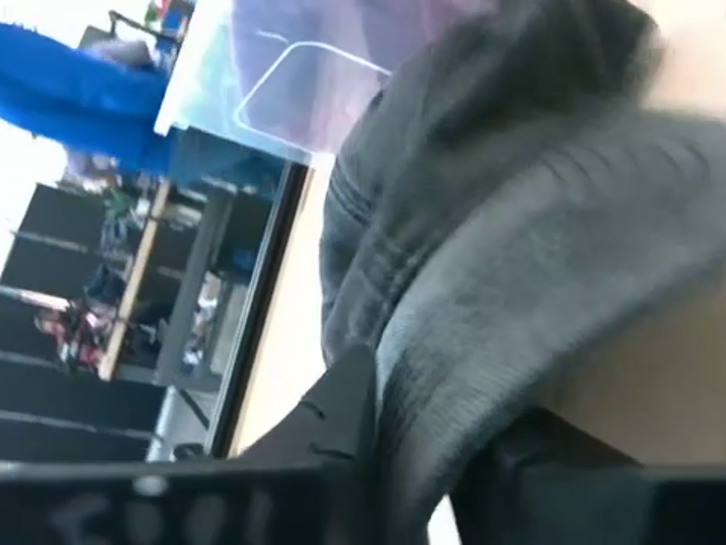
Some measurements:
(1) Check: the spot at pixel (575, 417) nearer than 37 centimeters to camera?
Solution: Yes.
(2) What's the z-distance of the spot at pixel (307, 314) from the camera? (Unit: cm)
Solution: Approximately 40 centimeters.
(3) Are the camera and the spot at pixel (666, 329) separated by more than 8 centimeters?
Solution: Yes.
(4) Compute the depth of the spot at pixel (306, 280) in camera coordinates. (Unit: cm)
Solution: Approximately 42 centimeters.
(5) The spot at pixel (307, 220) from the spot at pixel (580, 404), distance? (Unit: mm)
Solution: Approximately 336 millimeters.
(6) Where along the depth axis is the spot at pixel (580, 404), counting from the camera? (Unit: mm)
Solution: Approximately 164 millimeters.
